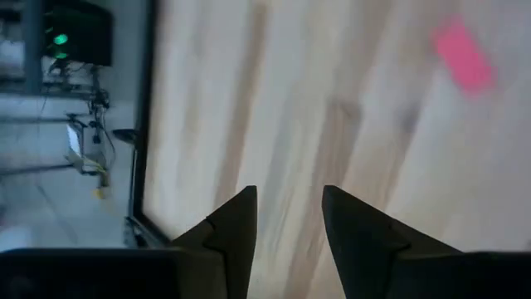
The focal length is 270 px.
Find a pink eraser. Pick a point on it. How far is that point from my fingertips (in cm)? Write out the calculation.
Where the fingertips would meet: at (292, 199), depth ≈ 11.0 cm
Pink eraser: at (460, 52), depth ≈ 18.6 cm
Ahead = object depth − fingertip depth = 18.6 − 11.0 = 7.6 cm
Right of the fingertips ≈ 12.5 cm
Down from the fingertips ≈ -8.9 cm
Total distance = √(ahead² + right² + down²) = √(7.6² + 12.5² + (-8.9)²) = 17.1 cm
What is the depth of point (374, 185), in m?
0.236
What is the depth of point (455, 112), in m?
0.193
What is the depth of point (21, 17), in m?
2.212
